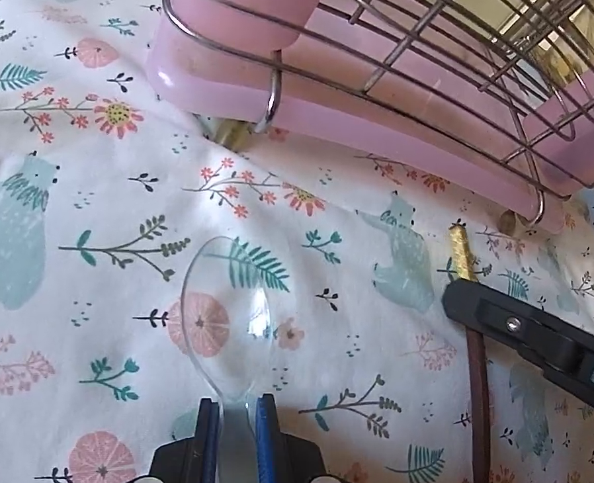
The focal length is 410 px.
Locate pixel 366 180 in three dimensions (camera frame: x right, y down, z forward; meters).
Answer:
(0.034, -0.030, 0.195)

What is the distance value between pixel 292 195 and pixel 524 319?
0.11 metres

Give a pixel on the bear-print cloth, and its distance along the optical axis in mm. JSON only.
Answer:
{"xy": [3, 331], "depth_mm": 100}

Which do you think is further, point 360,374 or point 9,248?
point 360,374

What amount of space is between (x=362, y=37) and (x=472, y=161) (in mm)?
83

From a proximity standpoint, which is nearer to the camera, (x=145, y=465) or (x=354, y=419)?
(x=145, y=465)

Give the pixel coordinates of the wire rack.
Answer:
(531, 1)

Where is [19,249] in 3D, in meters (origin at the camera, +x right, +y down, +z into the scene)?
(-0.092, -0.001, 0.114)

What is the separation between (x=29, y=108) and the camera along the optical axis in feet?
0.45

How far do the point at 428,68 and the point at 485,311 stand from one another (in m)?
0.14

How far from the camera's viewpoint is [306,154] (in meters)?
0.19

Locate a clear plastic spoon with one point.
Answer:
(227, 319)

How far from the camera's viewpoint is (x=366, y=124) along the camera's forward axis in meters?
0.17

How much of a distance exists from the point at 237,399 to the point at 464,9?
157 millimetres

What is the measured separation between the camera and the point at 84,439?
98mm

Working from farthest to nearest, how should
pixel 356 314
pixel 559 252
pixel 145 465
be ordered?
pixel 559 252 > pixel 356 314 > pixel 145 465

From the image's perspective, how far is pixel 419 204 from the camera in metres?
0.21

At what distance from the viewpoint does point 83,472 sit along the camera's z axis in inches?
3.64

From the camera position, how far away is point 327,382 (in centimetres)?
14.2

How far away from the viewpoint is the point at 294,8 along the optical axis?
0.436ft
